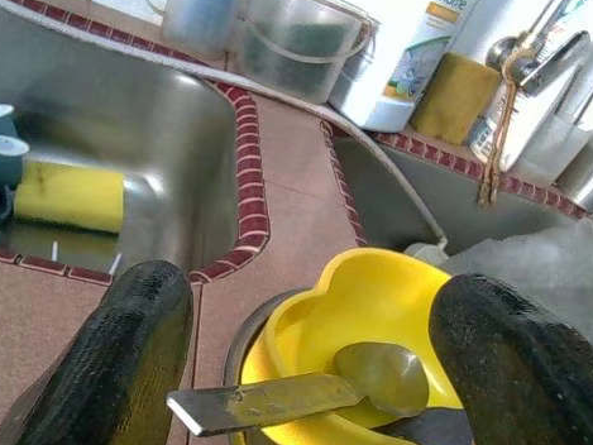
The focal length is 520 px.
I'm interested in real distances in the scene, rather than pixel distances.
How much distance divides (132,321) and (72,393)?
0.64 inches

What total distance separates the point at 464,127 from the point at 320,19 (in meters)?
0.240

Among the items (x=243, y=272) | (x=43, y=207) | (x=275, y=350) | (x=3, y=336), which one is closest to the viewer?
(x=275, y=350)

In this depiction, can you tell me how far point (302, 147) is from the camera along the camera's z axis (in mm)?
425

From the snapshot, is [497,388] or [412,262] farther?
[412,262]

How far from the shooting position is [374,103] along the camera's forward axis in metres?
0.507

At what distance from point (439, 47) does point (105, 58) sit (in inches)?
12.34

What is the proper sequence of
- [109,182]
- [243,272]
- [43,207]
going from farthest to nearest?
[109,182]
[43,207]
[243,272]

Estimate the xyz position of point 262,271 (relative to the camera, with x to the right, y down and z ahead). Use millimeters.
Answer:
(-18, 25, 262)

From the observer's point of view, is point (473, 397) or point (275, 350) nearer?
point (473, 397)

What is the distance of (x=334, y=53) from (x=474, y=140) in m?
0.240

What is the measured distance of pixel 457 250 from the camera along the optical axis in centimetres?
63.2

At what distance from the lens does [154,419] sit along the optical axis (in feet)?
0.248

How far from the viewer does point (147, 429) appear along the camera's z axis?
7.1 centimetres

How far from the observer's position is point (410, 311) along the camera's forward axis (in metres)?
0.211

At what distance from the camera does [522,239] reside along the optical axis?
1.908 feet

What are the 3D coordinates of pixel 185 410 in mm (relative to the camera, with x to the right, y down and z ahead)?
(-15, 26, 68)

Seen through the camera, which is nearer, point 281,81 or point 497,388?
point 497,388

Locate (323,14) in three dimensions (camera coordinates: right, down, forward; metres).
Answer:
(0.023, -0.181, 0.456)

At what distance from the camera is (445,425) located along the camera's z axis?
17.8cm

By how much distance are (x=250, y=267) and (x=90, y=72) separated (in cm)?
31.3

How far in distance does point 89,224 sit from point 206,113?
5.93 inches

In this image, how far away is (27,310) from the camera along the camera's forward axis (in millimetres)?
185
